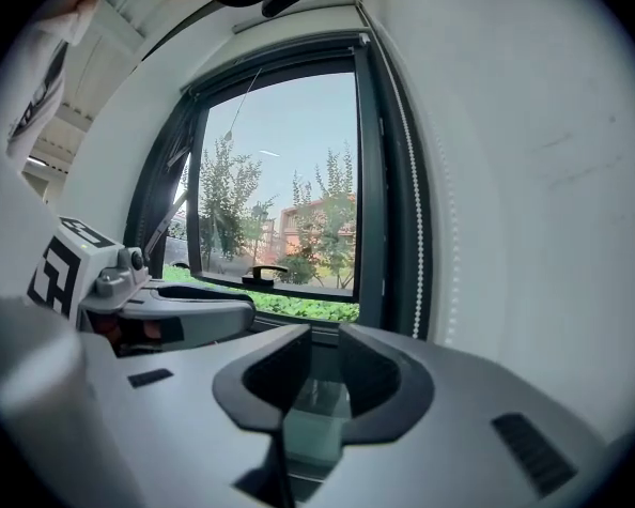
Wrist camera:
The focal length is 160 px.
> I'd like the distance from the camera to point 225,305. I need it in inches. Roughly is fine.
5
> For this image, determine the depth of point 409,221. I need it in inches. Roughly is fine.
7
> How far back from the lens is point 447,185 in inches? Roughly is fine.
5
